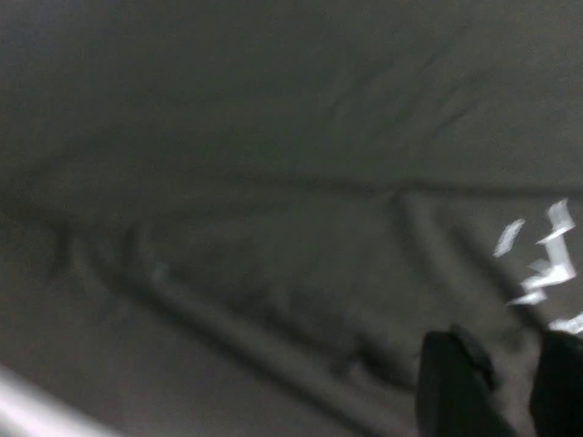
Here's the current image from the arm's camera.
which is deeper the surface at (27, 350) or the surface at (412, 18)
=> In terms of distance to the camera, between the surface at (27, 350) and the surface at (412, 18) the larger belongs to the surface at (412, 18).
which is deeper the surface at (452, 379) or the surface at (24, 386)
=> In terms of distance to the camera, between the surface at (452, 379) and the surface at (24, 386) the larger belongs to the surface at (24, 386).
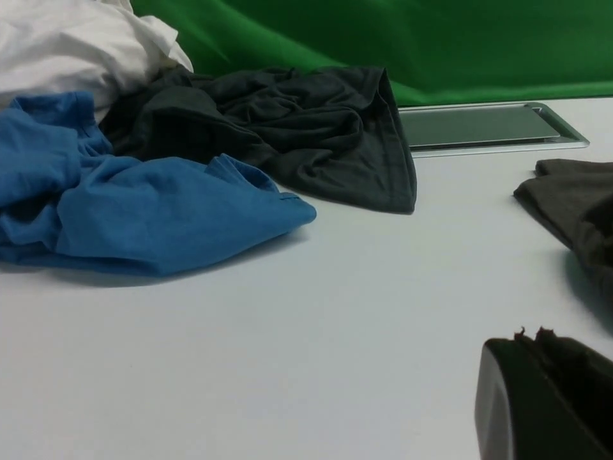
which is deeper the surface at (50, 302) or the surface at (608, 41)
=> In terms of distance to the camera, between the surface at (50, 302) and the surface at (608, 41) the larger belongs to the surface at (608, 41).
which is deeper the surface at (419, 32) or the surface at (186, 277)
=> In terms of distance to the camera, between the surface at (419, 32) and the surface at (186, 277) the larger belongs to the surface at (419, 32).
